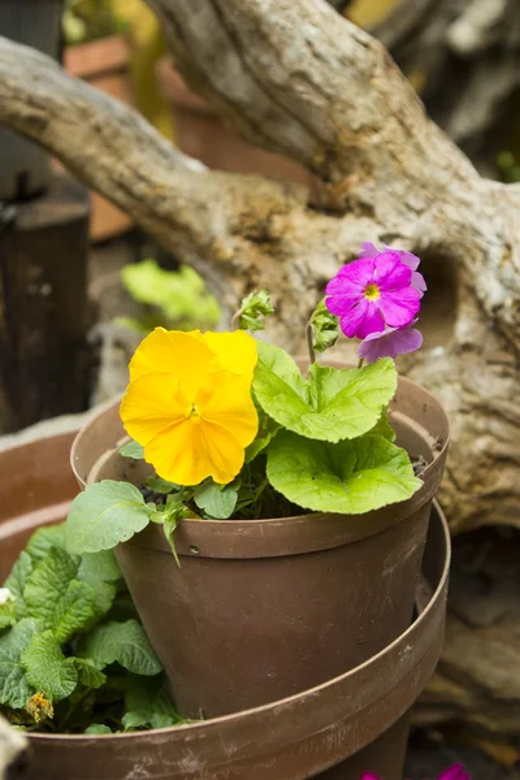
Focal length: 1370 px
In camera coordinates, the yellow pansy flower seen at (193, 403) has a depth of 57.2cm.
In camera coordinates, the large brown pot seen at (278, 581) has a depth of 57.9cm.
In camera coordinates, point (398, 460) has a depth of 59.2cm.
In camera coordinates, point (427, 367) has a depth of 76.9cm.
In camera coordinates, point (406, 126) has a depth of 77.5cm.
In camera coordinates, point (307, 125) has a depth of 78.4cm.
